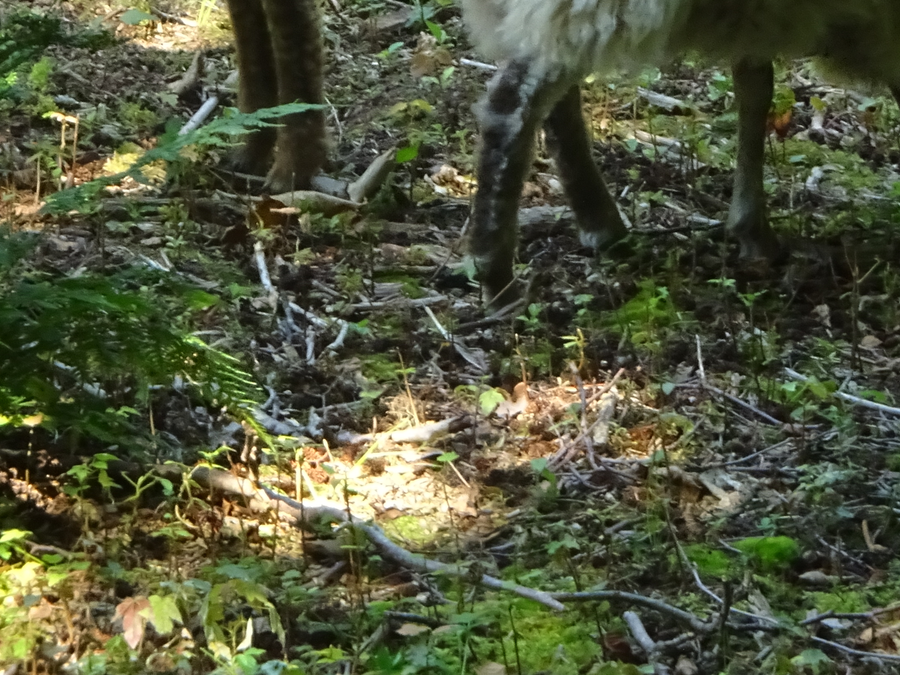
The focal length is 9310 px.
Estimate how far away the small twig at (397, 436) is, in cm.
944.9
